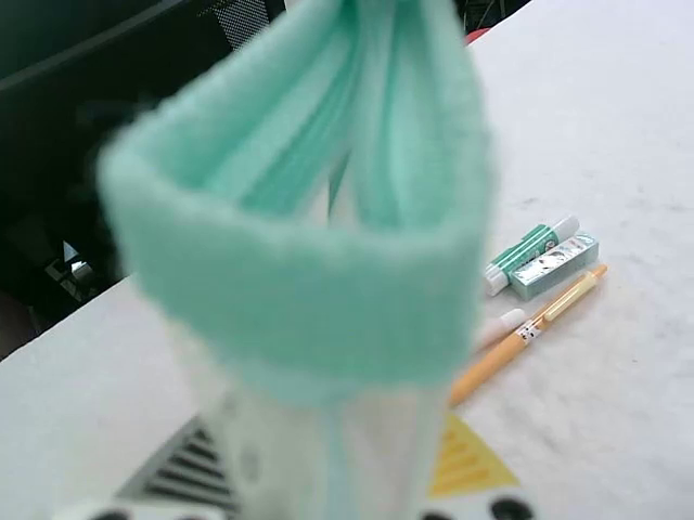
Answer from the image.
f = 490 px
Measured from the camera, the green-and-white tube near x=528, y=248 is 0.334 m away.
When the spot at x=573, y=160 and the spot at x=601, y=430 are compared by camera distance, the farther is the spot at x=573, y=160.
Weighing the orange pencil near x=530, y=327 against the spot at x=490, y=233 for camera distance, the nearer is the orange pencil near x=530, y=327.
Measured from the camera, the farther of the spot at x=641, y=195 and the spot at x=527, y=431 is the spot at x=641, y=195.
